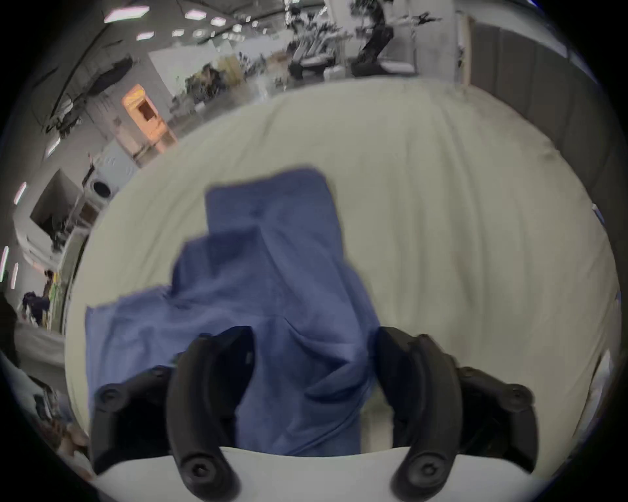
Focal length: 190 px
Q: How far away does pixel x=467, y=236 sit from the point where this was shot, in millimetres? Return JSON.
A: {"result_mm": 107}
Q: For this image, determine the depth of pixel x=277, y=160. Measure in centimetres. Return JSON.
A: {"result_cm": 20}
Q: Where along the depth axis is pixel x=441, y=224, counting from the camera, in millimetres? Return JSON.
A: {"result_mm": 117}
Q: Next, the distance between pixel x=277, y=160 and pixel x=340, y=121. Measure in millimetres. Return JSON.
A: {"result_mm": 109}
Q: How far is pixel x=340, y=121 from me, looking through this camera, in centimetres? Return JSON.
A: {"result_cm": 21}
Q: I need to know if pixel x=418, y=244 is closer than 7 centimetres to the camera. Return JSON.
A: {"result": false}
